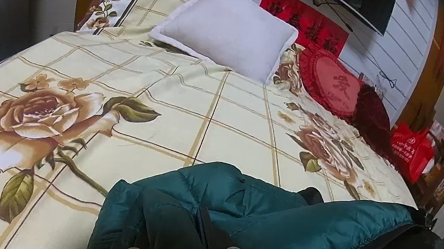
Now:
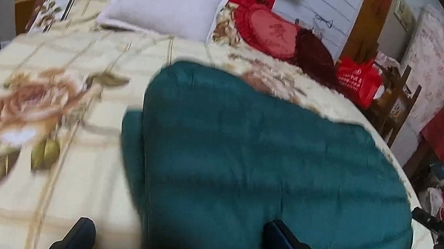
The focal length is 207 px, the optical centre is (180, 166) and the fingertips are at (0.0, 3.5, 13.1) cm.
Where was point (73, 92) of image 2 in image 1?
[84, 115]
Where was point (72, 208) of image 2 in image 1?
out of view
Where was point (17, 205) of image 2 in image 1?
out of view
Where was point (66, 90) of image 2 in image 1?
[77, 111]
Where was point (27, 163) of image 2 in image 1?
out of view
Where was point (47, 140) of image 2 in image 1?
[25, 177]
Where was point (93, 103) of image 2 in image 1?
[98, 138]
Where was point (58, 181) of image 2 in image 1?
[14, 241]
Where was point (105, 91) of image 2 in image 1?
[120, 125]
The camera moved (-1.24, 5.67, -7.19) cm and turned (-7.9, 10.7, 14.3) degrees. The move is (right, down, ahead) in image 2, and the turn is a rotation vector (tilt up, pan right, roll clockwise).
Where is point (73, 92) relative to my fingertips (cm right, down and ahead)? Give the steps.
Match in image 1: (84, 115)
Lens distortion: too large to triangulate
Depth: about 26.0 cm
Right of the camera: about -15.7 cm
Down from the camera: about -11.0 cm
From the fingertips = (right, down, depth) - fingertips = (-15.7, -11.0, 26.0) - (0.0, 3.5, 13.1) = (-15.7, -14.5, 12.9) cm
If I closed now, would that point be between the fingertips? no
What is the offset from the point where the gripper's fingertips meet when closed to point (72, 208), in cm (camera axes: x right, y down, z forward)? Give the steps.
Match in image 1: out of view, so can't triangulate
Depth: about 15.2 cm
Right of the camera: about -8.9 cm
Down from the camera: about 3.5 cm
From the fingertips = (right, down, depth) - fingertips = (-8.9, 3.5, 15.2) - (0.0, 3.5, 13.1) = (-8.9, 0.0, 2.1) cm
If I closed now, would that point be between the fingertips? no
